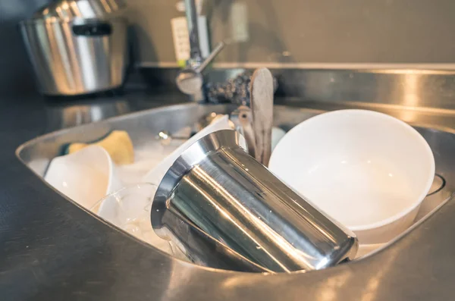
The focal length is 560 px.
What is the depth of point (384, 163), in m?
0.70
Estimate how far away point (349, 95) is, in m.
0.83
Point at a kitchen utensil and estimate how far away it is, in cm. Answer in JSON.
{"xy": [242, 211], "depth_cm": 50.1}
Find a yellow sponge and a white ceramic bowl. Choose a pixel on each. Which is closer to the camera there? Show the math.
Yellow sponge: pixel (112, 147), depth ≈ 84.5 cm
White ceramic bowl: pixel (359, 170), depth ≈ 72.0 cm
Depths: 72.0 < 84.5
Closer: white ceramic bowl
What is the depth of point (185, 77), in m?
0.90
